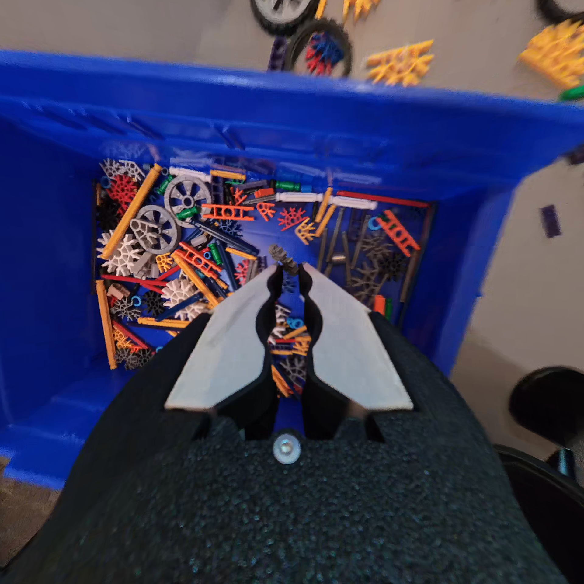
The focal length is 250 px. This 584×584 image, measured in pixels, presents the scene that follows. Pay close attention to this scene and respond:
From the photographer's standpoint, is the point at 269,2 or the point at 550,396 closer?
the point at 269,2

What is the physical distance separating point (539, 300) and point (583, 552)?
0.15 meters

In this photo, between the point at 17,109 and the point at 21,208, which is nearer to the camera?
the point at 17,109

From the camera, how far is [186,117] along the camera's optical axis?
0.358 feet

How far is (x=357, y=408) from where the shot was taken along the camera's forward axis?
63mm

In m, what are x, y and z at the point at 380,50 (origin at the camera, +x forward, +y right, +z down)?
(0.159, 0.058, -0.157)

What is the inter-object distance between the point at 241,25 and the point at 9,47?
0.18 metres

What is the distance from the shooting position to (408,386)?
6.8 cm

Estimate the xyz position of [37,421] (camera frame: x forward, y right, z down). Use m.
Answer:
(0.174, -0.181, 0.092)

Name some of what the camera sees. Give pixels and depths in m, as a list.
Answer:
- blue bin (284,104): 0.090 m

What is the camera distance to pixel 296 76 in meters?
0.08

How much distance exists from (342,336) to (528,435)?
25.0cm

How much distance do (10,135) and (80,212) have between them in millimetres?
54

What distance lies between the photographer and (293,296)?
203 mm

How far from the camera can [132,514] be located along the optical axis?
4.3 cm

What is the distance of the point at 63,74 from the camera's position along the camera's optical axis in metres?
0.09

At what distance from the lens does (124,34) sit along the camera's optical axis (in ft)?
0.57

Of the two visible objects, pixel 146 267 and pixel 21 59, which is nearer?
pixel 21 59
